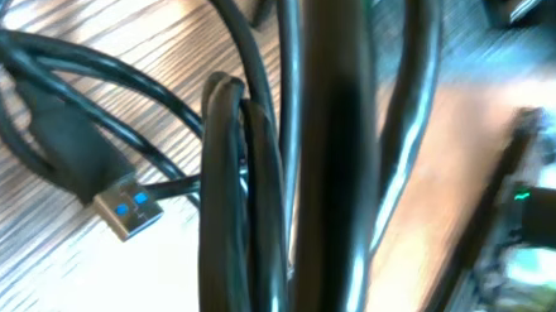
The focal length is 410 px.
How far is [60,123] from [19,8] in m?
0.041

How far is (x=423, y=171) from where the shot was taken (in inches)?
13.69

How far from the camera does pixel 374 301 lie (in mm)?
311

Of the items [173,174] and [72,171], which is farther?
[173,174]

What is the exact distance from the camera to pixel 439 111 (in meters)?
0.357

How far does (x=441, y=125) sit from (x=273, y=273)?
331mm

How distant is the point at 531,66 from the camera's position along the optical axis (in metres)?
0.111

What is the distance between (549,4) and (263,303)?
0.102m

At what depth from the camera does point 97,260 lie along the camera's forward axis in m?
0.164

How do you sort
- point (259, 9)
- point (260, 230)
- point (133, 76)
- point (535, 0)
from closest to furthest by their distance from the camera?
point (260, 230), point (535, 0), point (133, 76), point (259, 9)

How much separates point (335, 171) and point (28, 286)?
0.146 meters

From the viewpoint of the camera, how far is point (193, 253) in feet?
0.640

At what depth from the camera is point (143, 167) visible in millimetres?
174

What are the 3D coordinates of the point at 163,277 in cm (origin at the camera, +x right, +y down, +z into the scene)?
(-5.1, 5.5, 18.6)

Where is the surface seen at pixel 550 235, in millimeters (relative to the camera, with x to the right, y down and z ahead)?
(255, 74, 380)

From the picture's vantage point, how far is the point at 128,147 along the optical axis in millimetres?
168

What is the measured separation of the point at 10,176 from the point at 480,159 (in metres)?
0.423

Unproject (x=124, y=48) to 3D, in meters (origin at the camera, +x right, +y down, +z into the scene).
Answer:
(-0.061, -0.043, 0.164)

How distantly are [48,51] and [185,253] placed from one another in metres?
0.103

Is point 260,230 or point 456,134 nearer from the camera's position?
point 260,230

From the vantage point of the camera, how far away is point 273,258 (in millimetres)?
71

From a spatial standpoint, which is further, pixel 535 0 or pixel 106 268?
pixel 106 268

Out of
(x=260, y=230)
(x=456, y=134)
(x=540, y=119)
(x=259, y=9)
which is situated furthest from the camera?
(x=540, y=119)
